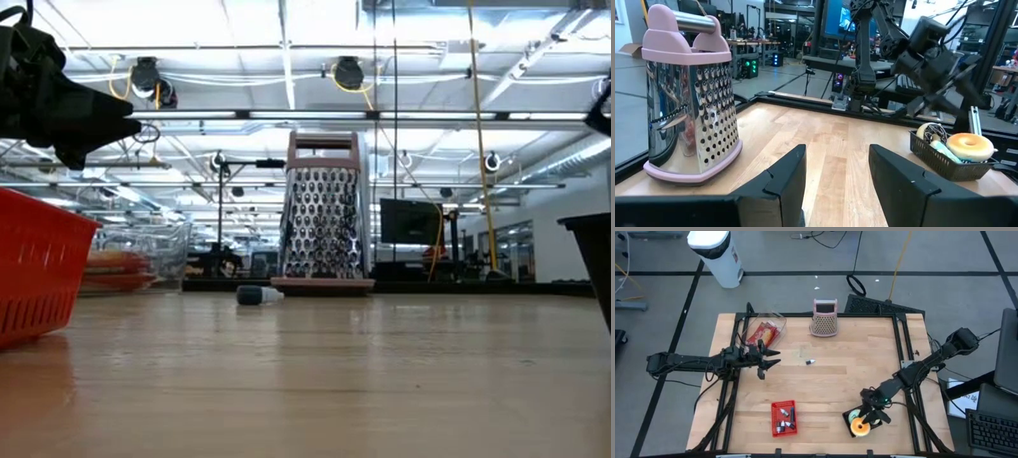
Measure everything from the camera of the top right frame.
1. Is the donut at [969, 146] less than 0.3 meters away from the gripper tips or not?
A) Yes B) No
B
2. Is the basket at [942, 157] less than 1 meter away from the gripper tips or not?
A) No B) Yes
B
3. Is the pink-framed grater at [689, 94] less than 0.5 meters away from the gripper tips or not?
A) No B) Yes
B
